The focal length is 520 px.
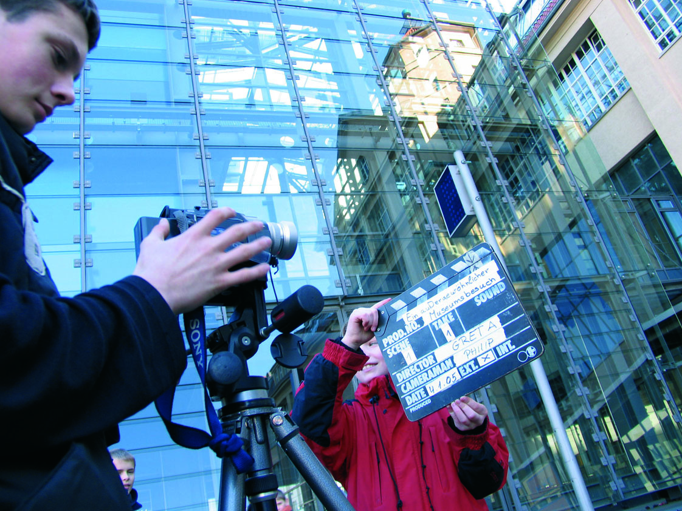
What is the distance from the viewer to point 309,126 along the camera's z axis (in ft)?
26.7

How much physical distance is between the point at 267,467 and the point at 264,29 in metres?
8.86

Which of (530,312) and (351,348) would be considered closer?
(351,348)

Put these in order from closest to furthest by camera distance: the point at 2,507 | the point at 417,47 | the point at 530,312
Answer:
the point at 2,507, the point at 530,312, the point at 417,47

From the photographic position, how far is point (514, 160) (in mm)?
9198

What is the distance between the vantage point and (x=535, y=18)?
48.7 feet

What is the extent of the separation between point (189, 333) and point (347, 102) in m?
7.97

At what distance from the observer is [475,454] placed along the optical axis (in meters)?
2.28

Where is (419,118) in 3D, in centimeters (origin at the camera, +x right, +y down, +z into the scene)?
(135, -236, 888)

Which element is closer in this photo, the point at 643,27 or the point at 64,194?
the point at 64,194

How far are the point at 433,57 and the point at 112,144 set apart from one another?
5.92m

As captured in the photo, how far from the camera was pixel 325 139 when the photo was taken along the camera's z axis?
810 cm

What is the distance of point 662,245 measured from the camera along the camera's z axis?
36.1 ft

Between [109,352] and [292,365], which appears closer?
[109,352]

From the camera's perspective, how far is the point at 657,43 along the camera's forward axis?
12.2 m

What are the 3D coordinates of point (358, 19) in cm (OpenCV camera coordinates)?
(33, -445, 969)

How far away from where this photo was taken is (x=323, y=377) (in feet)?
7.38

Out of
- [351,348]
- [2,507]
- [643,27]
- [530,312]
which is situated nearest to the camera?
[2,507]

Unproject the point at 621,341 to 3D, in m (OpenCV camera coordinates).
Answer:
(4.39, 1.35, 8.06)

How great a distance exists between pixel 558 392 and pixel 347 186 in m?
4.31

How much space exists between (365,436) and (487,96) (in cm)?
846

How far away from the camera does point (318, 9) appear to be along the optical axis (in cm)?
950

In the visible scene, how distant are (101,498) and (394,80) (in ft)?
30.2
